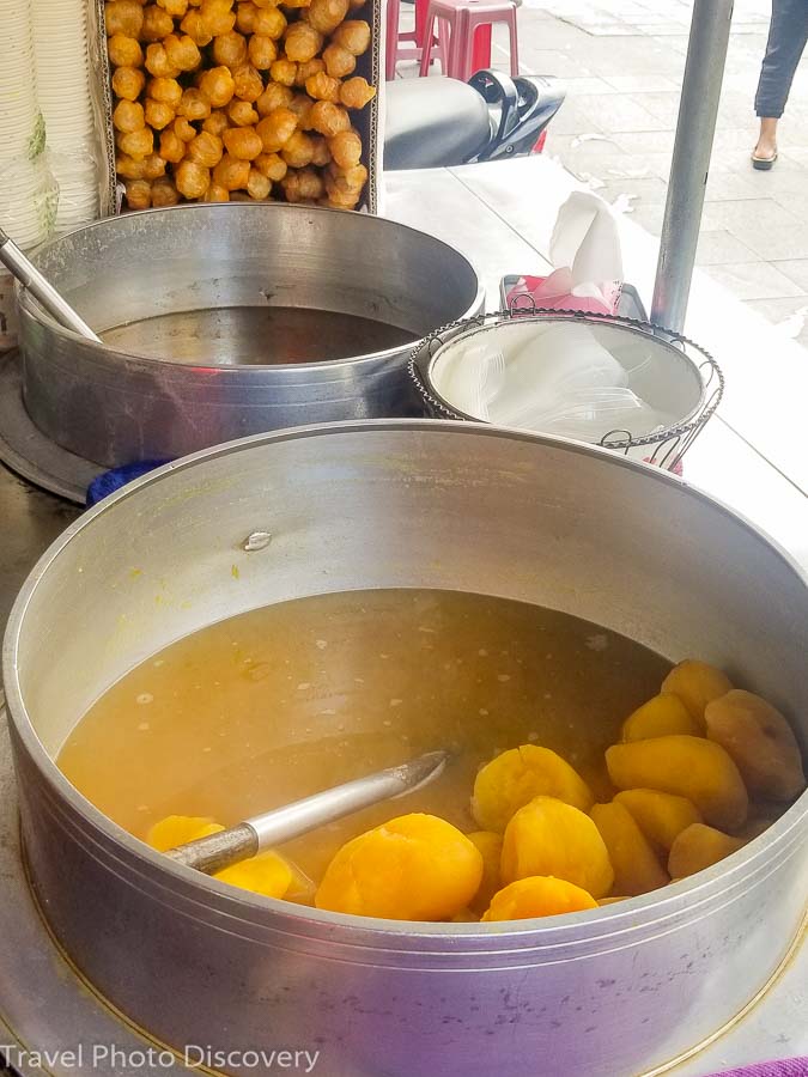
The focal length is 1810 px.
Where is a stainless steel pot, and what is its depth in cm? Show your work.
Location: (232, 324)
Edge pixels: (24, 360), (477, 281)
Apparent size = √((477 − 24)² + (360 − 281)²) = 460 px
True size ≈ 42.8 cm
Depth = focal length × true size ÷ apparent size = 1810 × 42.8 ÷ 460 = 168.4 cm
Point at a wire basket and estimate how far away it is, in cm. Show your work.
Location: (615, 439)
Edge pixels: (419, 344), (718, 401)
Apparent size = √((718 − 419)² + (401 − 344)²) = 304 px
True size ≈ 23.5 cm
Depth = focal length × true size ÷ apparent size = 1810 × 23.5 ÷ 304 = 139.9 cm
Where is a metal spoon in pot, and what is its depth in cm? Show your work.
Location: (307, 814)
Edge pixels: (177, 862), (448, 756)
Apparent size = √((448 − 177)² + (862 − 756)²) = 291 px
True size ≈ 17.2 cm
Depth = focal length × true size ÷ apparent size = 1810 × 17.2 ÷ 291 = 107.0 cm
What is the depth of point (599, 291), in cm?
157.3
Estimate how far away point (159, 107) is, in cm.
170.3
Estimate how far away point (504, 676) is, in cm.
122.4
